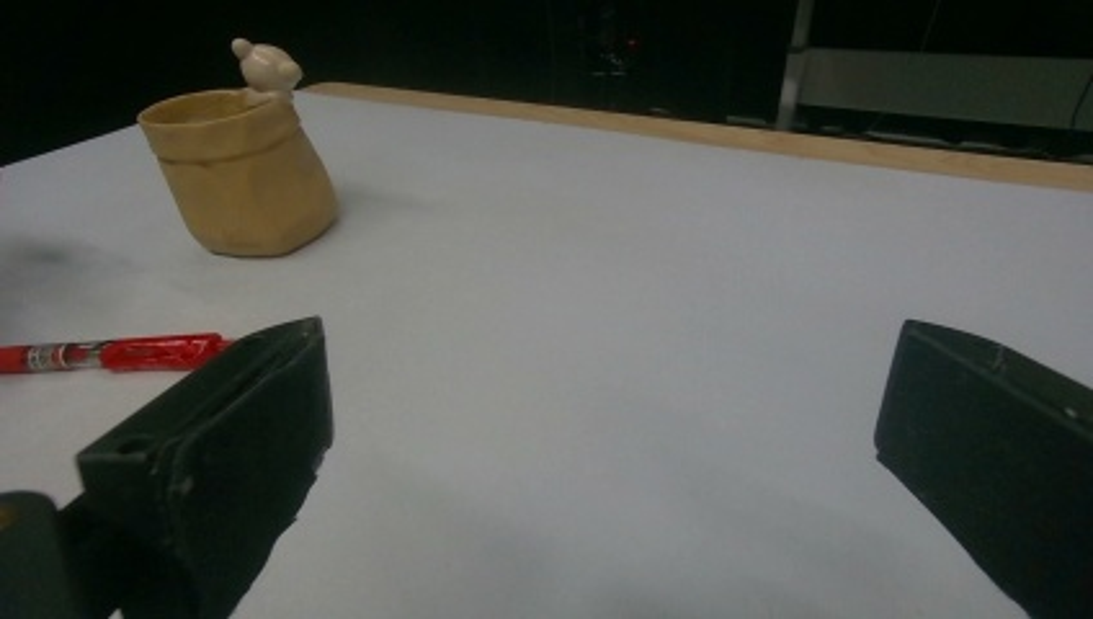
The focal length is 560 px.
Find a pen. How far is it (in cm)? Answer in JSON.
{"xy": [109, 352], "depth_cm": 24.2}
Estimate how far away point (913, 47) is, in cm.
145.8
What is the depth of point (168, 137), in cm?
27.7
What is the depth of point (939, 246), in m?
0.28
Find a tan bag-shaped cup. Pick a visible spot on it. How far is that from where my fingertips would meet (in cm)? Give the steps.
Where the fingertips would meet: at (589, 341), depth ≈ 11.2 cm
Tan bag-shaped cup: at (241, 166), depth ≈ 28.9 cm
Forward = object depth − fingertip depth = 28.9 − 11.2 = 17.7 cm
Right of the fingertips ≈ -16.7 cm
Down from the fingertips ≈ -8.0 cm
Straight-line distance = √(forward² + right² + down²) = √(17.7² + (-16.7)² + (-8.0)²) = 25.6 cm
